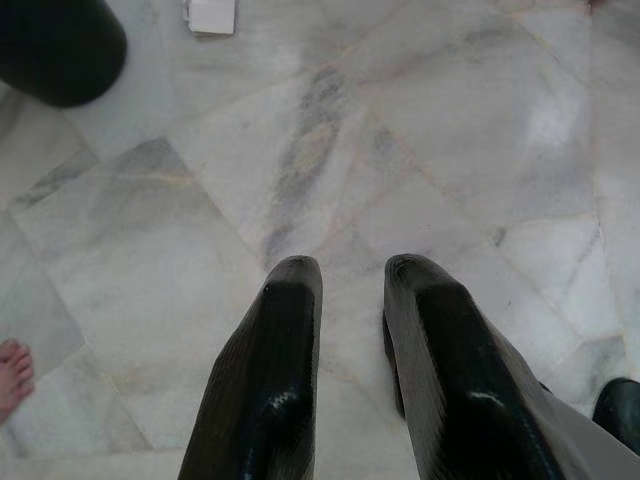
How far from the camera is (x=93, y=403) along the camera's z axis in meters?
0.71

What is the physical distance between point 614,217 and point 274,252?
56.1cm

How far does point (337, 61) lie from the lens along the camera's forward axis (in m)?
0.76

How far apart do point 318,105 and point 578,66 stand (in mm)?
458

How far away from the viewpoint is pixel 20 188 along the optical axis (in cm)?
82.0

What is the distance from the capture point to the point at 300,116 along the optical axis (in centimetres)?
74.6

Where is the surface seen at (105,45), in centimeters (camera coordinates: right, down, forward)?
(-42.3, -37.9, 79.0)

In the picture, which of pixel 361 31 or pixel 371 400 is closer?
pixel 371 400

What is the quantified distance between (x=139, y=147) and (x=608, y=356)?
88.5 centimetres

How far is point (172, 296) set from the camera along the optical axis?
720 millimetres

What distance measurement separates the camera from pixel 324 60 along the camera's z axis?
76.2 centimetres

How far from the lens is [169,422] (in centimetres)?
68.8

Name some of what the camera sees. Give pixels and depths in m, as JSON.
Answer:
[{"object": "marble floor", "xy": [420, 129], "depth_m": 0.717}]

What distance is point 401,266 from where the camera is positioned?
0.09 metres

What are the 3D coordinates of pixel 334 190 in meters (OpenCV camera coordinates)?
(0.018, -0.088, 0.715)

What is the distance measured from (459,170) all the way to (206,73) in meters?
0.51

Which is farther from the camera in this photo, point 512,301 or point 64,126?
point 64,126
